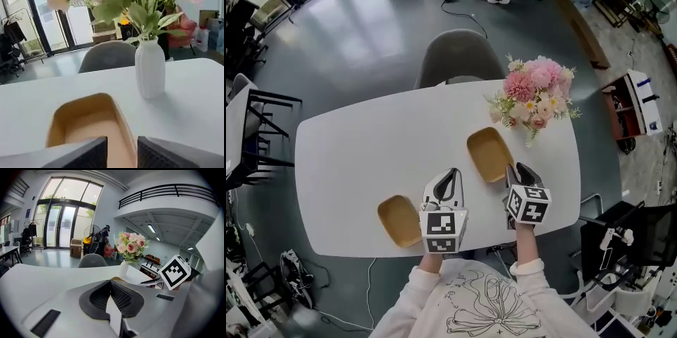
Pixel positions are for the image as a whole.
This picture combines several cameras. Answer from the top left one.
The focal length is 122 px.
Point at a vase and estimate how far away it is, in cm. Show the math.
Position in the image: (150, 68)
Endpoints: (135, 68), (165, 68)
Apparent size = 165 − 135 = 30 px
Real size ≈ 5.7 cm
Depth = focal length × real size / apparent size = 122 × 5.7 / 30 = 23.2 cm
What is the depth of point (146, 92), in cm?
24.8
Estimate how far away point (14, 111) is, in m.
0.297
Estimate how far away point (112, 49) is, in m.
0.605
